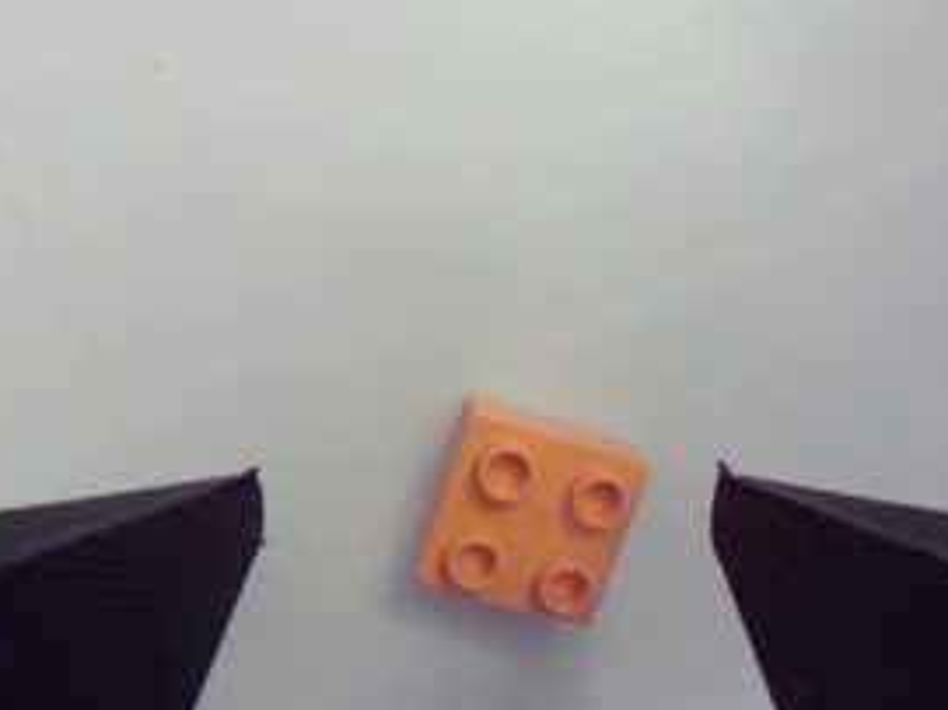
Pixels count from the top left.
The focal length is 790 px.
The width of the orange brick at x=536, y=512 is 3.2 cm.
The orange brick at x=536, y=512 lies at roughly 12.7 cm from the camera.
